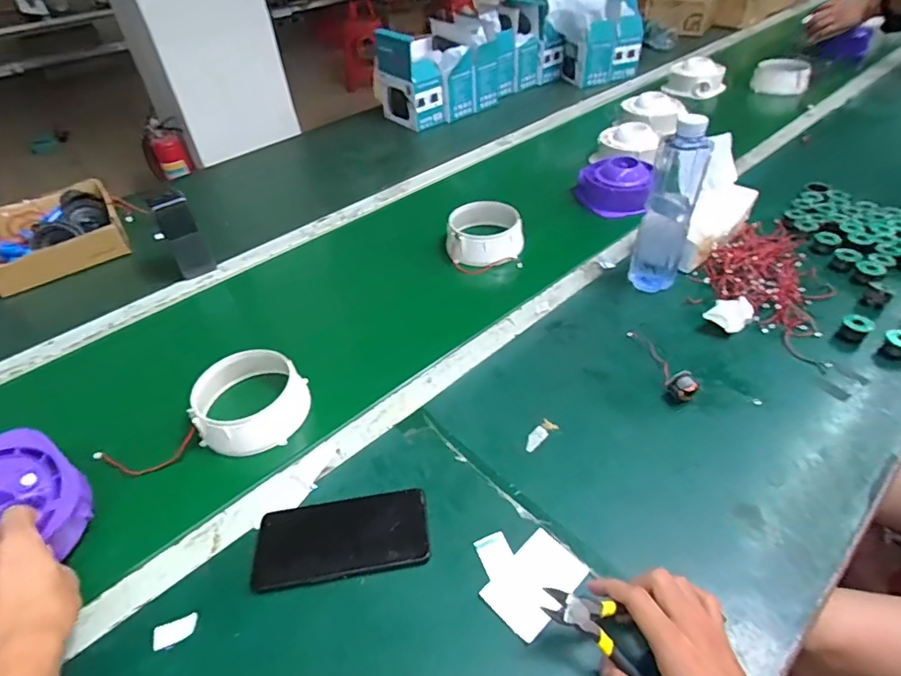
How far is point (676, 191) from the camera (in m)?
0.665
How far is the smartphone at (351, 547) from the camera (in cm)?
48.3
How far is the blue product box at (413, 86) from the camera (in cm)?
123.7
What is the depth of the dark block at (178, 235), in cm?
80.5
